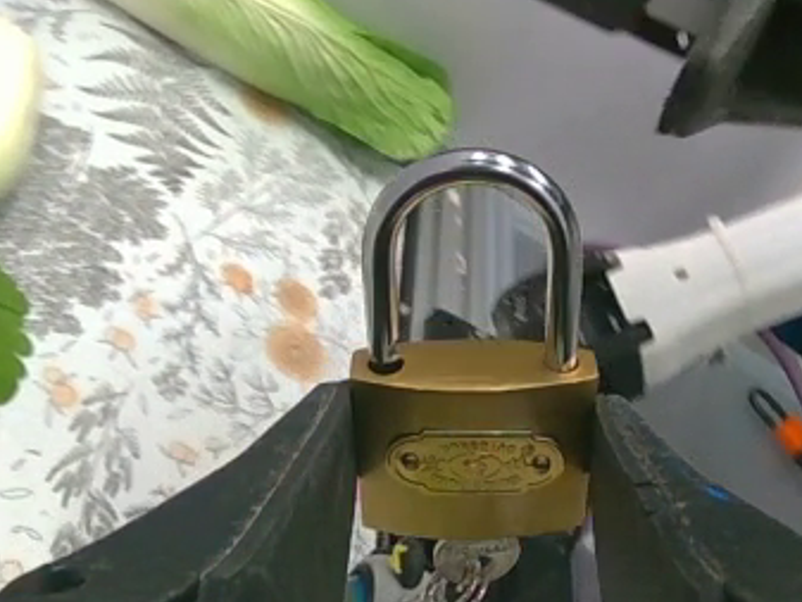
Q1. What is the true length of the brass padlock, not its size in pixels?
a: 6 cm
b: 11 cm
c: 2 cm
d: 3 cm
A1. a

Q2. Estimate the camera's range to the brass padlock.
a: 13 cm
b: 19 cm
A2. a

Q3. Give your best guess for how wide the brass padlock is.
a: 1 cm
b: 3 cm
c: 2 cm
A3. b

